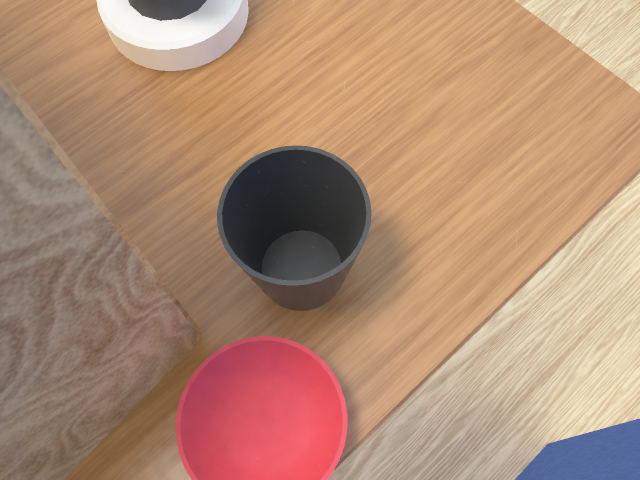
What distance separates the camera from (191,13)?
20.10 inches

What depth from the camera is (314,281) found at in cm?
35.4

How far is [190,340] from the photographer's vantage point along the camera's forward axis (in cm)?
42.8

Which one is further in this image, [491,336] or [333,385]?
[491,336]

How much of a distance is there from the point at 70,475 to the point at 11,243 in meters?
0.248

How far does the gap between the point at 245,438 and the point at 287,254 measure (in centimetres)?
13.2

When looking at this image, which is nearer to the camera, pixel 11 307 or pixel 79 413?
pixel 11 307

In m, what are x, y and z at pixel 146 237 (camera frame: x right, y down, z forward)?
(-0.130, -0.002, 0.473)

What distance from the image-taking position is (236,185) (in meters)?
0.385

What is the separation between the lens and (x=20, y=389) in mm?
290

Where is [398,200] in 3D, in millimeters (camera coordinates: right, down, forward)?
(60, -30, 481)

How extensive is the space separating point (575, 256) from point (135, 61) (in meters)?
1.217

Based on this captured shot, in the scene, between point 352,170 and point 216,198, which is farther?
point 216,198

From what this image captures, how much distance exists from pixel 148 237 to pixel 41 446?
0.566 feet

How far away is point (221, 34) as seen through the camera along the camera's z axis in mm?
513

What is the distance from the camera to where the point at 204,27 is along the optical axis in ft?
1.656

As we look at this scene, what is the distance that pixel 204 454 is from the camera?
400 mm
